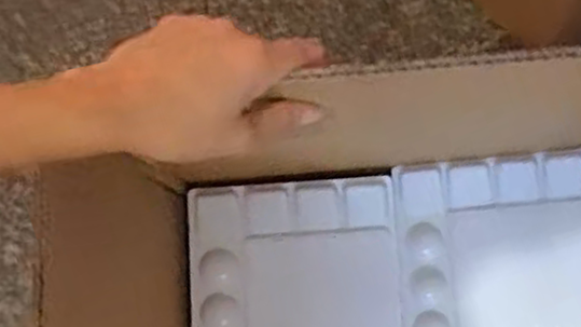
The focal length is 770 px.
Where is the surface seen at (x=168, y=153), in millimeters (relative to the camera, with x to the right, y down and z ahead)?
(-58, -5, 396)

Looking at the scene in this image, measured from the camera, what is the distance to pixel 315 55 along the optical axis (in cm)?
42.2

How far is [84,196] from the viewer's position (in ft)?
2.054

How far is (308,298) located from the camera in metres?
0.609

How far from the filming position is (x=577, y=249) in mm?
567

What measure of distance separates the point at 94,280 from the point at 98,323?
35 mm

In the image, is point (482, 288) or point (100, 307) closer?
point (482, 288)

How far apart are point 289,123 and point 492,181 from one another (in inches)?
8.82

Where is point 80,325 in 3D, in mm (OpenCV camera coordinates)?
(-163, 128, 647)

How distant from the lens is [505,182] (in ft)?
1.940

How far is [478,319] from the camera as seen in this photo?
583 mm

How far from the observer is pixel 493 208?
0.594 m

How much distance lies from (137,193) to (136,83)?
0.250 m

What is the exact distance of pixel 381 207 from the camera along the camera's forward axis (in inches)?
23.90

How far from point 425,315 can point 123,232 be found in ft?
0.801

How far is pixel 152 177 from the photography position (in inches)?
24.61

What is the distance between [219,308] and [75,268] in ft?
0.391

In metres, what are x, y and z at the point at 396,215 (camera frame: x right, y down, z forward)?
(0.084, 0.041, 0.606)

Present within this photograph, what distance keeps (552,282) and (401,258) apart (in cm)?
11.9
